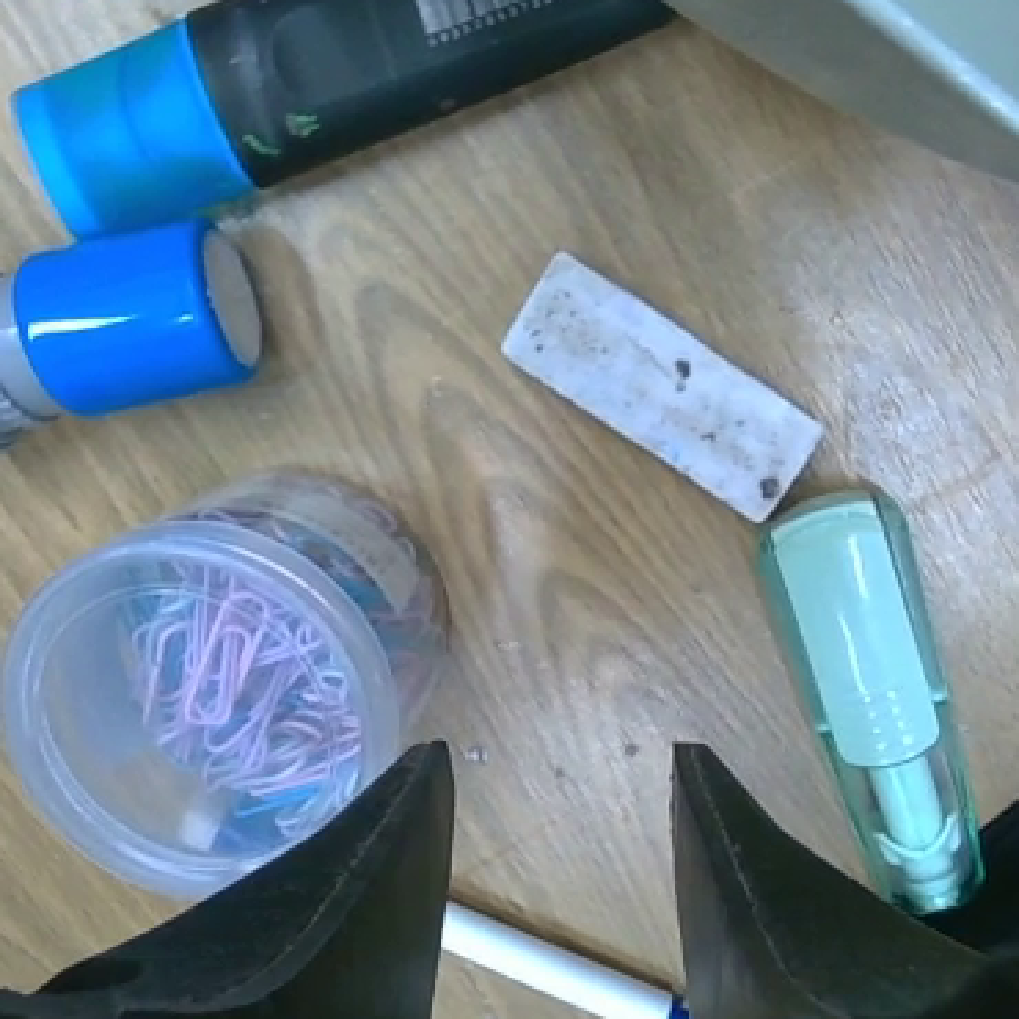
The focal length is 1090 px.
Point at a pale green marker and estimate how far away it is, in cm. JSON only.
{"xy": [835, 557], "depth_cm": 18.7}
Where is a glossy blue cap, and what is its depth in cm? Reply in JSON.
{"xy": [119, 130], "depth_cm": 17.0}
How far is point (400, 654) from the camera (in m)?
0.178
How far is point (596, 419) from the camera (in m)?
0.196
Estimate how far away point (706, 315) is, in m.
0.189
